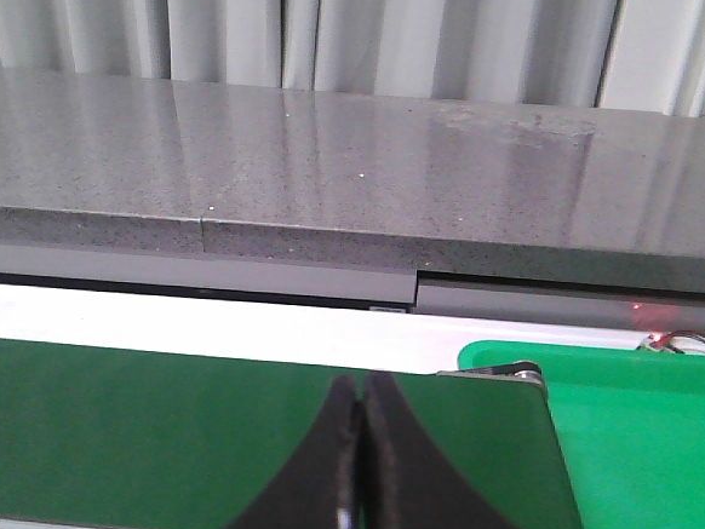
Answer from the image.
depth from camera for pixel (638,487)
Give it in cm. I'd estimate 43.8 centimetres.
Estimate depth: pixel (464,256). Give it in cm. Roughly 59.6 centimetres from the viewpoint.
Which one is deeper in the image, pixel (285,455) or pixel (338,188)? Pixel (338,188) is further.
How far is pixel (528,446) from where the picture was taken (cm)? It's roughly 37.9 centimetres from the lens.
the camera and pixel (103,355) less than 70 centimetres apart? Write 1 for yes and 0 for no. 1
